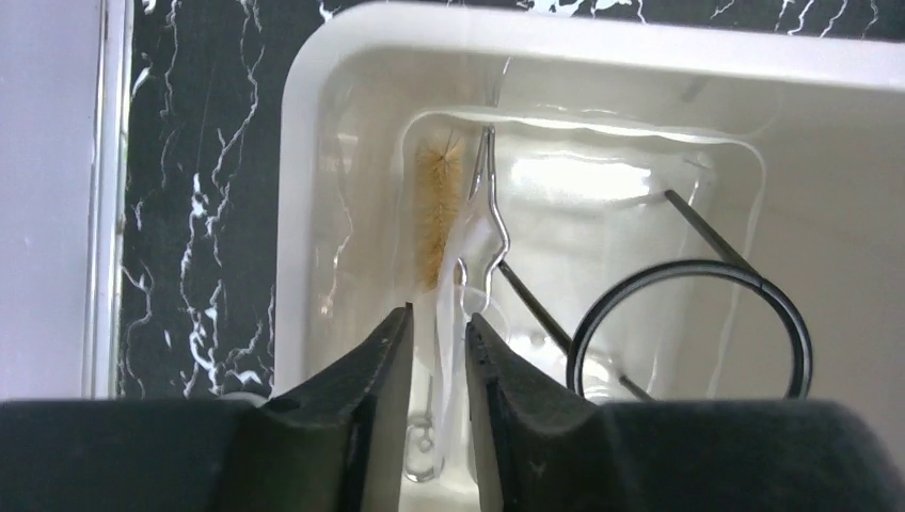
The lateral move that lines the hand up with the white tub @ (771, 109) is 11.2 cm right.
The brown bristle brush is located 12.2 cm from the end effector's fingertips.
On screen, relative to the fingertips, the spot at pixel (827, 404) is lower.
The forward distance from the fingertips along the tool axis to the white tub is 5.5 cm.
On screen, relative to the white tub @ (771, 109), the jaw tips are lower.
